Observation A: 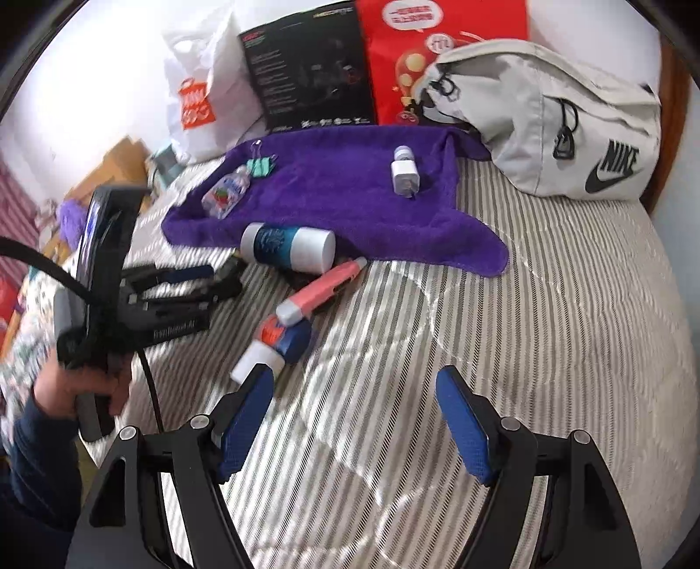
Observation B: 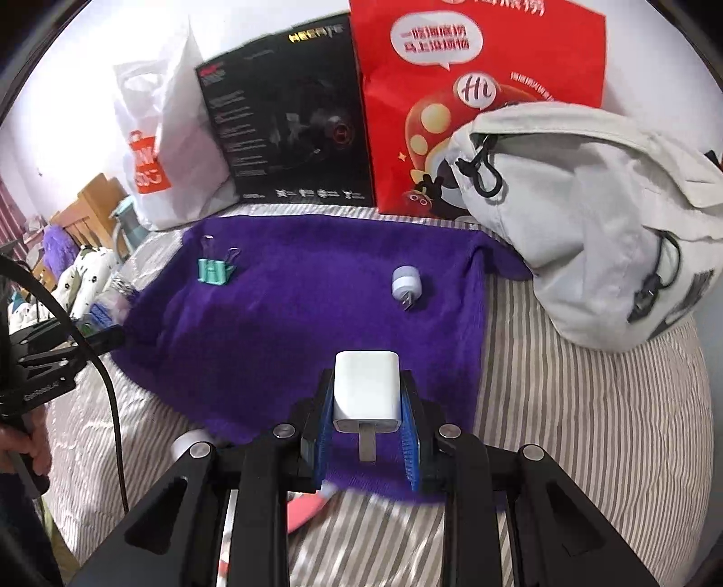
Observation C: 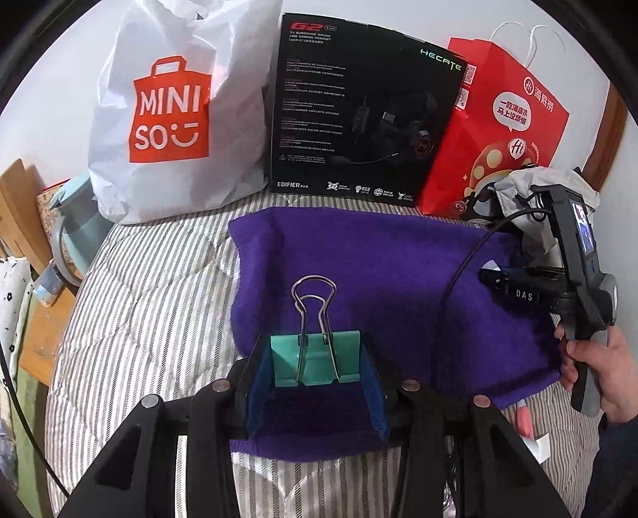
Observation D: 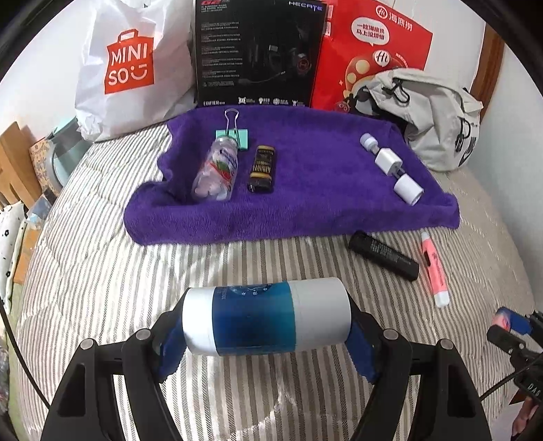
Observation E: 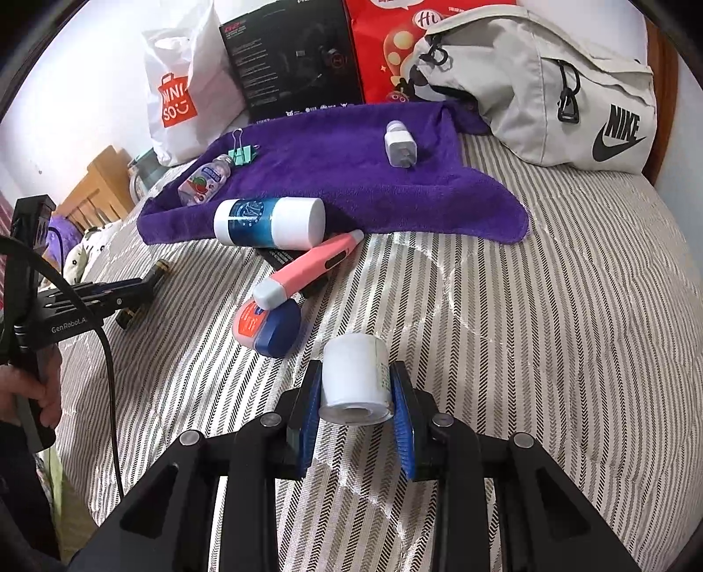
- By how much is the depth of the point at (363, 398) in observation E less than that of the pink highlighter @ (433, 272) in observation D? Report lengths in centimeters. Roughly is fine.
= 8
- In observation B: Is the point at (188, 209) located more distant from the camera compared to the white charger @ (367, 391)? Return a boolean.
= true
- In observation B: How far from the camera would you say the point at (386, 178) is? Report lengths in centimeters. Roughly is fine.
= 27
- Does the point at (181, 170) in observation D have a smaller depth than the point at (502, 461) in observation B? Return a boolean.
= false
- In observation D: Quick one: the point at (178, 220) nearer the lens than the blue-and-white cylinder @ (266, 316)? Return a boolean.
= false
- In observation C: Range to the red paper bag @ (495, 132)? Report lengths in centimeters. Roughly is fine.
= 21
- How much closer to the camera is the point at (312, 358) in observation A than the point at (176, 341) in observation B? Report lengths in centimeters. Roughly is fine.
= 4
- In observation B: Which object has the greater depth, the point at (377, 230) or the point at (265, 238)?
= point at (265, 238)
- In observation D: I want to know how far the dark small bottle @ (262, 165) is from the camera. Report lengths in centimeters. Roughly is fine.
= 23
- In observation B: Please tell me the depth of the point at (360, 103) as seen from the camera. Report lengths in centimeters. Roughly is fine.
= 22
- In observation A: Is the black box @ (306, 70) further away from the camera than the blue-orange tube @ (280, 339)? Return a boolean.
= true
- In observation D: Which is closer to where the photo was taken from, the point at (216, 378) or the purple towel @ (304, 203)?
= point at (216, 378)
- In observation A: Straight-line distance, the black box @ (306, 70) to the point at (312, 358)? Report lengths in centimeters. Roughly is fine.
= 43
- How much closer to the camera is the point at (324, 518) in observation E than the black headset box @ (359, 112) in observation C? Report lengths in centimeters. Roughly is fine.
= 13
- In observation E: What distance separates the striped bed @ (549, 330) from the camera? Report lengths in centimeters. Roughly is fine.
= 13
